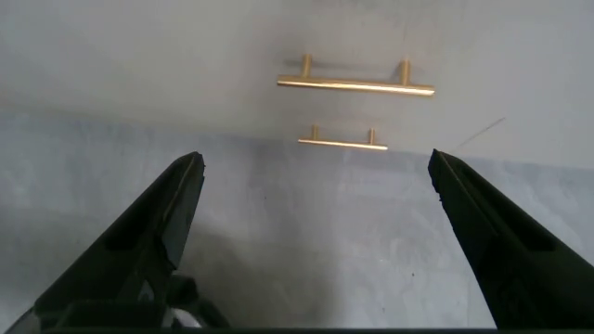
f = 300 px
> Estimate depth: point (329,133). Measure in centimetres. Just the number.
55.6
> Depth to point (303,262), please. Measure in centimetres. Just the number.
68.2
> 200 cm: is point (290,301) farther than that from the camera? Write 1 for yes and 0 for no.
0
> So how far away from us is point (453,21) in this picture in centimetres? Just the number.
24.4
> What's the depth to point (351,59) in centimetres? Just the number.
31.8
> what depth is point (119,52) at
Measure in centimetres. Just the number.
36.1
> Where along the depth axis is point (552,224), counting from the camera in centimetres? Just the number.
64.0
